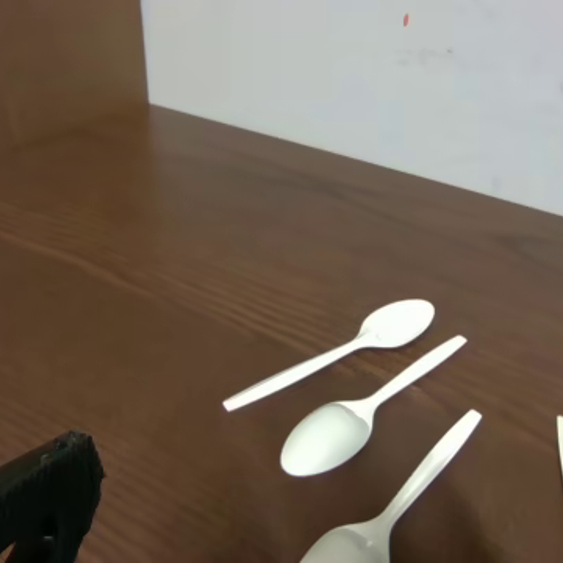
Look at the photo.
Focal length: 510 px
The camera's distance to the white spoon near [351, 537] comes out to 24.5cm.
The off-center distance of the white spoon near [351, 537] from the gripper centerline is 1.0cm right.
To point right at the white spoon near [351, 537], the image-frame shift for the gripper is down.
